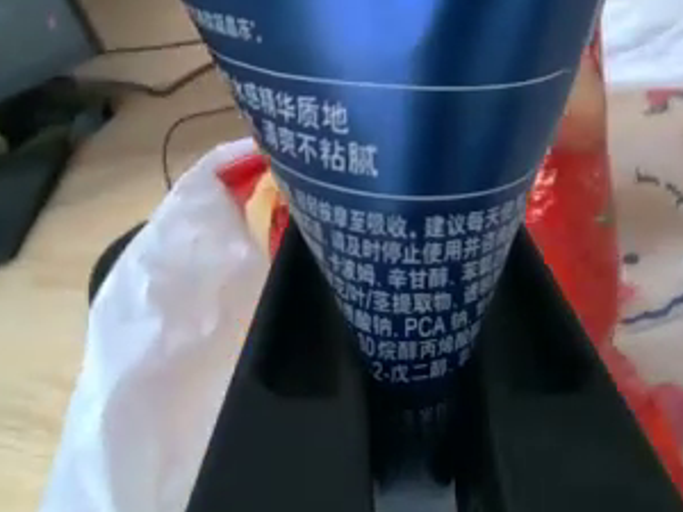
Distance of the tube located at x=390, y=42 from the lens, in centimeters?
5.9 centimeters or so.
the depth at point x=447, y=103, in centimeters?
Close to 6.3 centimeters.
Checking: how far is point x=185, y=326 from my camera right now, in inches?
Roughly 11.5 inches.
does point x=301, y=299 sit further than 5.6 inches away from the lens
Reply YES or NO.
NO
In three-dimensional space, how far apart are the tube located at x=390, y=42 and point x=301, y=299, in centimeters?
Around 4.3 centimeters.
